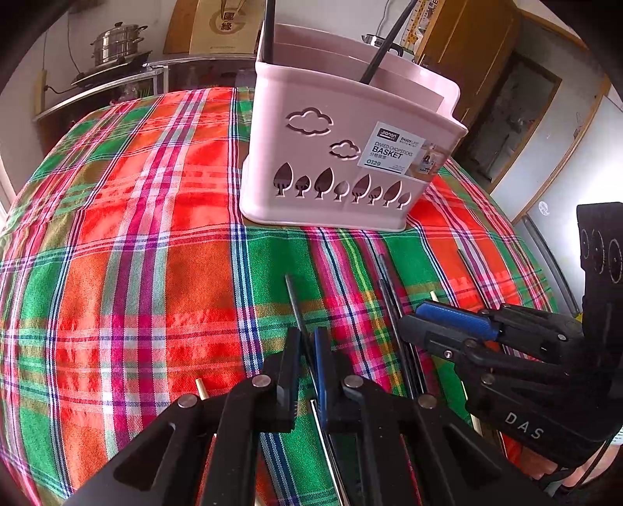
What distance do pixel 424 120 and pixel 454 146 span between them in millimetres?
39

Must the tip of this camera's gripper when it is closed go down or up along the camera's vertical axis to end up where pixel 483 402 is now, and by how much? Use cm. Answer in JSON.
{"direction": "down", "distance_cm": 2.0}

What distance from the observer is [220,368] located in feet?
0.36

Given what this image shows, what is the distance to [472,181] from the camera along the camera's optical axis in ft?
1.18

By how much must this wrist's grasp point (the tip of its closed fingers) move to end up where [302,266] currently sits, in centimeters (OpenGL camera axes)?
(-0.4, 3.9, -2.3)

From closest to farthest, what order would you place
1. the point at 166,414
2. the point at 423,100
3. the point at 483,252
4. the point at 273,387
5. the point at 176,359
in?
the point at 166,414
the point at 273,387
the point at 176,359
the point at 423,100
the point at 483,252

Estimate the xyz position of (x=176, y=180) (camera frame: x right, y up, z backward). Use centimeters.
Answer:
(-11.1, 7.7, -16.8)

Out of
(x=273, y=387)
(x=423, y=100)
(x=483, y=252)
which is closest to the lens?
(x=273, y=387)

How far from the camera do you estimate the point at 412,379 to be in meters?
0.13

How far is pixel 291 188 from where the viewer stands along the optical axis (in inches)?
6.03

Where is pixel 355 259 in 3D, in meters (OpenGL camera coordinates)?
(0.033, 0.009, -0.166)

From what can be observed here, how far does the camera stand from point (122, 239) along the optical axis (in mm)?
127

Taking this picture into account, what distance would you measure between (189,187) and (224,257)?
0.08m

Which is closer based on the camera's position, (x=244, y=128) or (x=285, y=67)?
(x=285, y=67)

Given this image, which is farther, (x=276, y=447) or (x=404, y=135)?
(x=404, y=135)

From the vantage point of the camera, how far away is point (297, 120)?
111 millimetres

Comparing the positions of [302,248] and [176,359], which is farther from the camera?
[302,248]

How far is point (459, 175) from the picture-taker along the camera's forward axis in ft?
1.14

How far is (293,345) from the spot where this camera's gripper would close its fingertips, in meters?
0.03

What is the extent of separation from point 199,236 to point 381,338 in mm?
133

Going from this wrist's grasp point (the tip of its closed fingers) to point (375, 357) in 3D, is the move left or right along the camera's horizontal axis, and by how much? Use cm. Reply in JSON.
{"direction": "right", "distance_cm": 4.0}

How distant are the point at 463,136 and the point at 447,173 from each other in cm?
25.0

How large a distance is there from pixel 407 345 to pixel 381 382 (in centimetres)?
3.1

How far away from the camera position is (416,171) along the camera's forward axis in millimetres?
149

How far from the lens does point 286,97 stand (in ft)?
0.32

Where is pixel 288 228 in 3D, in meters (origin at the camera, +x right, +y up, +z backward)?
(-0.014, 0.032, -0.169)

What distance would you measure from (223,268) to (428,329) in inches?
4.95
